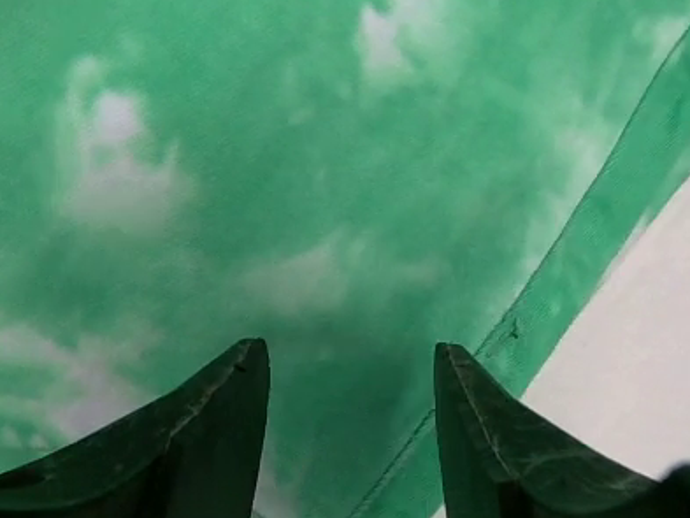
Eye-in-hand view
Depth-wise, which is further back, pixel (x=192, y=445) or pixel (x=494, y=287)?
pixel (x=494, y=287)
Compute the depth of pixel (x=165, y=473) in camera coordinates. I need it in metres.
0.085
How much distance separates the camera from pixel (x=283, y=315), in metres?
0.163
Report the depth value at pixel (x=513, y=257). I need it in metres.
0.171
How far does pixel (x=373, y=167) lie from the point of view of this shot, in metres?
0.154
